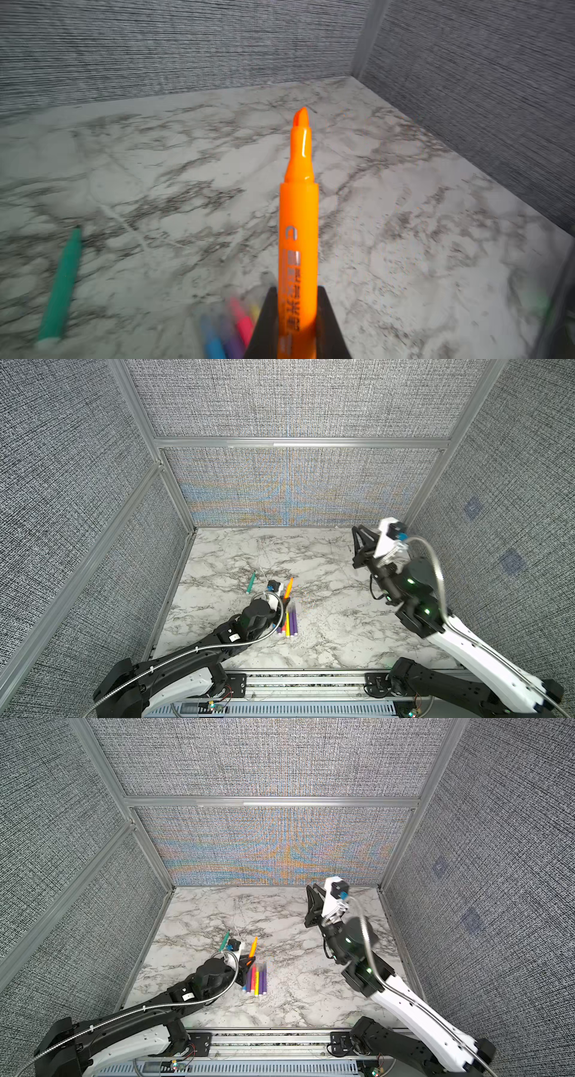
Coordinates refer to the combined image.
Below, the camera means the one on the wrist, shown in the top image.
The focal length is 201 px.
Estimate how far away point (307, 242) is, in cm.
7.3
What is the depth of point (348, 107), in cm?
58.5
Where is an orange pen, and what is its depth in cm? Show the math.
Pixel: (299, 232)
Endpoints: (279, 232), (318, 233)
Size in the image = sqrt((318 - 279)^2 + (233 - 232)^2) = 39 px
Real size: about 1.5 cm
Distance from the camera = focal length * real size / size in the image = 201 * 1.5 / 39 = 7.7 cm
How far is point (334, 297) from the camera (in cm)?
25.6
